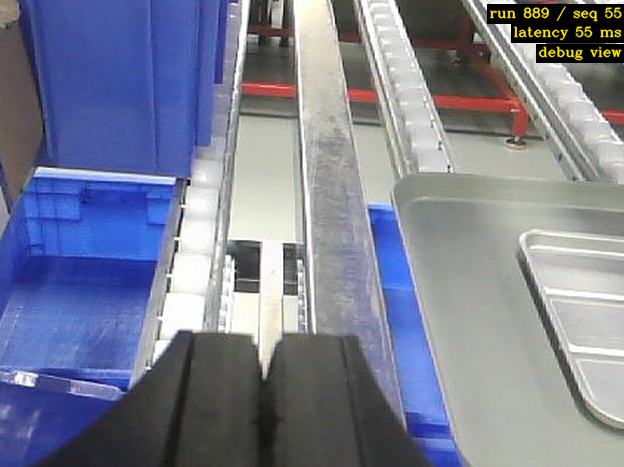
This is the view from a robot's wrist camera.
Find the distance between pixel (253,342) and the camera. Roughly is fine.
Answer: 12 centimetres.
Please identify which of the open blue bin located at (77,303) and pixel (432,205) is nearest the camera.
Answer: Pixel (432,205).
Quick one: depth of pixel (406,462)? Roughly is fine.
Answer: 9 centimetres.
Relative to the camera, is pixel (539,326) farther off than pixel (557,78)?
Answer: Nope.
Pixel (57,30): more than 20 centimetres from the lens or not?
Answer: Yep.
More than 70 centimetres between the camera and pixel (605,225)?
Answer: Nope.
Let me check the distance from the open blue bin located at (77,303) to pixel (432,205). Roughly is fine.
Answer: 71 centimetres.
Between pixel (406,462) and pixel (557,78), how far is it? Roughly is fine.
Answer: 67 centimetres.
